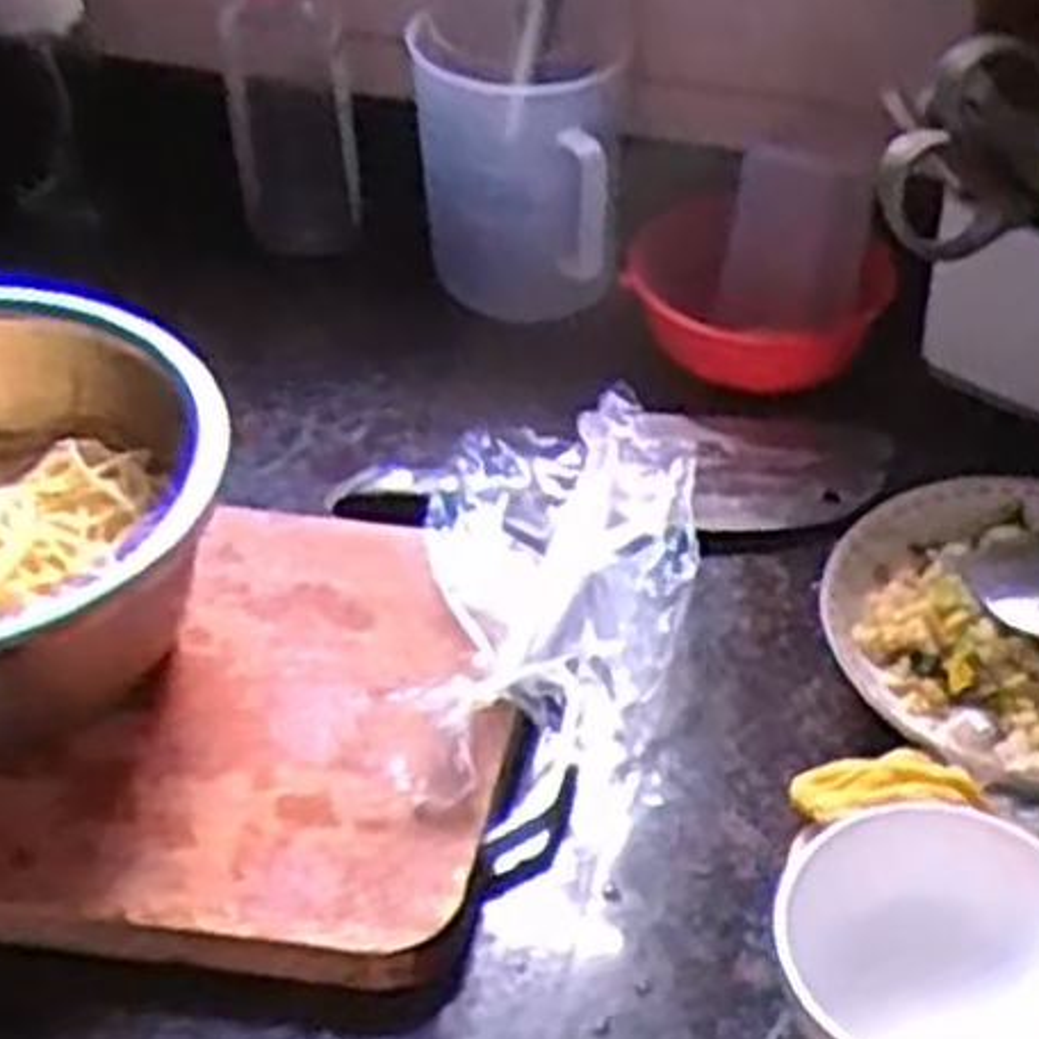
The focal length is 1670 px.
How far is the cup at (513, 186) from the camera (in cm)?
90.8
